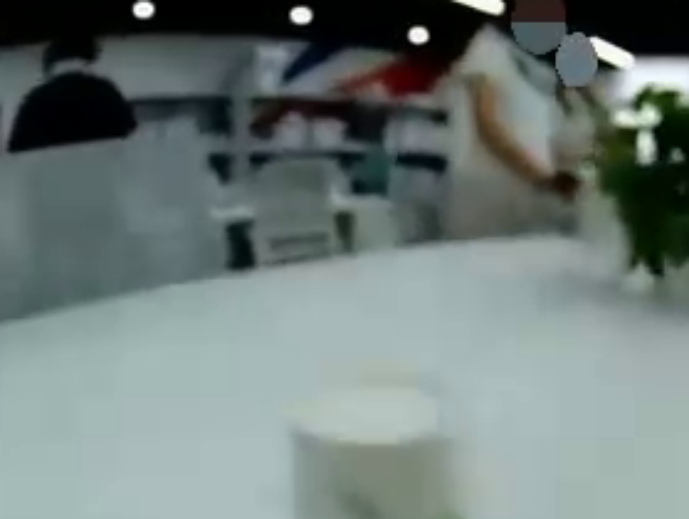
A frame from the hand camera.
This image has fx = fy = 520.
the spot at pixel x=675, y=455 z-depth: 24.5 centimetres
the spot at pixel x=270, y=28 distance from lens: 516.9 centimetres
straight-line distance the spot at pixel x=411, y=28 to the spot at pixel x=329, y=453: 653.2 centimetres
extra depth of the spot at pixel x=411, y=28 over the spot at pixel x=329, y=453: 582.0 centimetres
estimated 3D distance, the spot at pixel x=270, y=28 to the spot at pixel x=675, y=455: 564.9 centimetres
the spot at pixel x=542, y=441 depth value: 28.0 centimetres
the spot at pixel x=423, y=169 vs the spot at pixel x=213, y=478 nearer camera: The spot at pixel x=213, y=478
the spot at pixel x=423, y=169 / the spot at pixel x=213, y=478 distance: 606.4 centimetres
